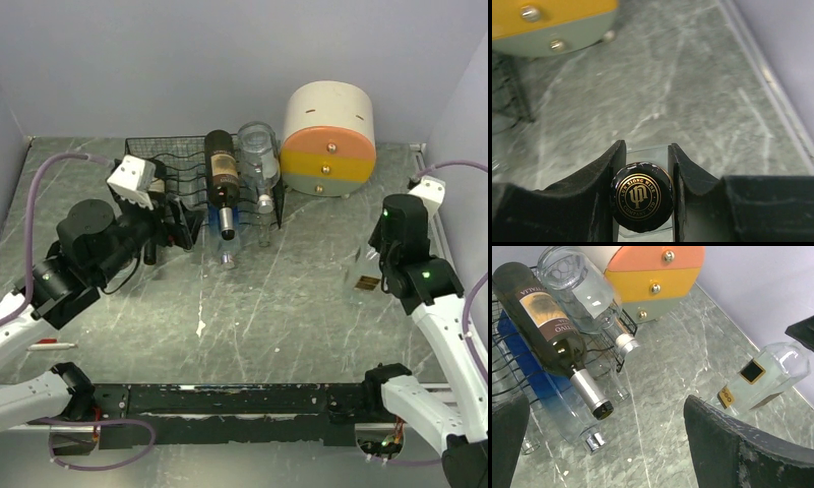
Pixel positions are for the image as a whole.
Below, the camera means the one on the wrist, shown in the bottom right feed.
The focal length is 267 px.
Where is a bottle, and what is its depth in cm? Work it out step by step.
Pixel: (762, 378)
Endpoints: (719, 401), (803, 352)
Size in the image = √((803 − 719)² + (401 − 352)²) = 97 px
Actual size ≈ 17.6 cm
Depth = focal length × actual size / size in the image = 267 × 17.6 / 97 = 48.4 cm
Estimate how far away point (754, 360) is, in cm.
46.0
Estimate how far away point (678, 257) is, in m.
0.507
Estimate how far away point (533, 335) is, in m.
0.373
